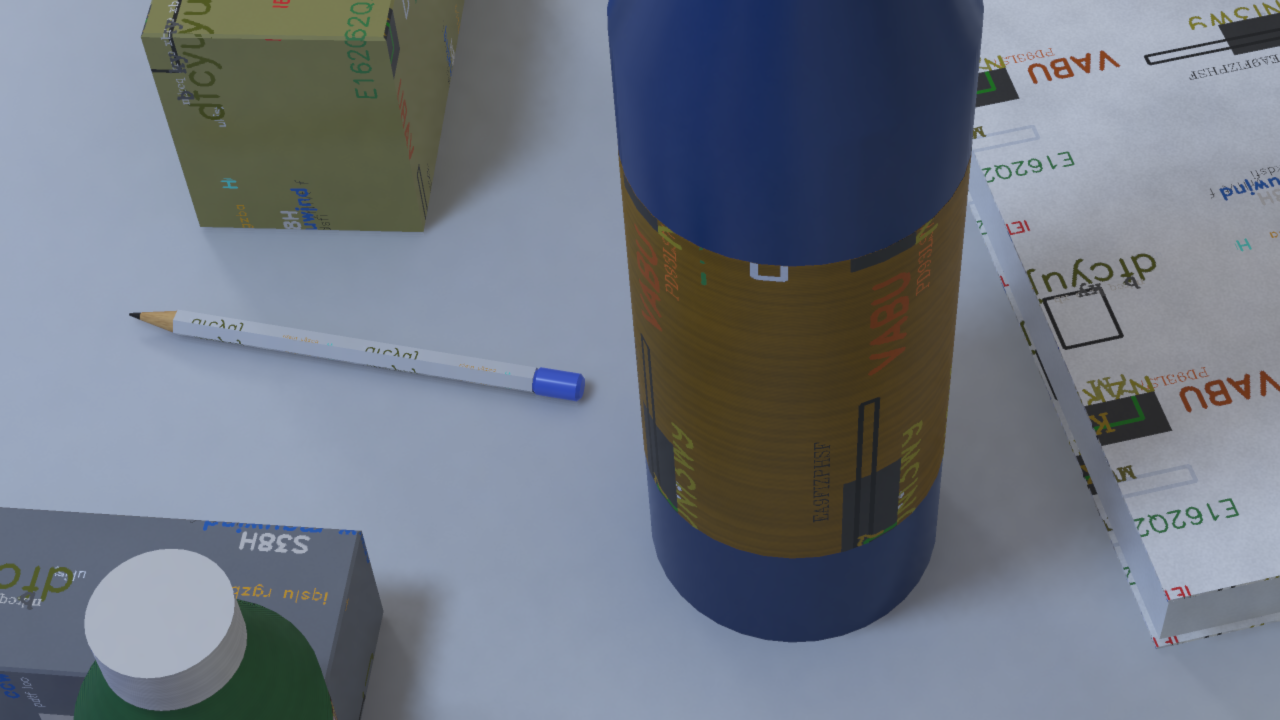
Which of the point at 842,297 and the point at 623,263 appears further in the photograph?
the point at 623,263

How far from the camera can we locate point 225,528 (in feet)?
1.851

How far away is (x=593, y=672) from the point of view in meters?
0.579

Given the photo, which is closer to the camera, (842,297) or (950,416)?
(842,297)

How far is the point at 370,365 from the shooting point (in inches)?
25.21

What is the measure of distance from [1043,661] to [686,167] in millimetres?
193

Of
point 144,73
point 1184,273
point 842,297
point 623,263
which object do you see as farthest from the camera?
point 144,73

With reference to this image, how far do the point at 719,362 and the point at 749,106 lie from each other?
0.262ft

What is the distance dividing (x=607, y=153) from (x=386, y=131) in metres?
0.080

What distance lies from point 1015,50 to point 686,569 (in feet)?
0.660

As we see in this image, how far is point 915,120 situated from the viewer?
439mm

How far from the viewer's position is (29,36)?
734 millimetres

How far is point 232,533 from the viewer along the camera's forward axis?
0.563 metres

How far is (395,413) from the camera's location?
633 millimetres

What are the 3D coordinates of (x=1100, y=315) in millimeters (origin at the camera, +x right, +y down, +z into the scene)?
(124, -12, 611)

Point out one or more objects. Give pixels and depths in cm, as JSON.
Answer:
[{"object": "pencil", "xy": [370, 353], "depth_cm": 63.8}]

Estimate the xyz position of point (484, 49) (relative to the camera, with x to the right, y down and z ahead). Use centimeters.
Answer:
(-4.9, -9.9, 72.0)

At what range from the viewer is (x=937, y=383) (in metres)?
0.524
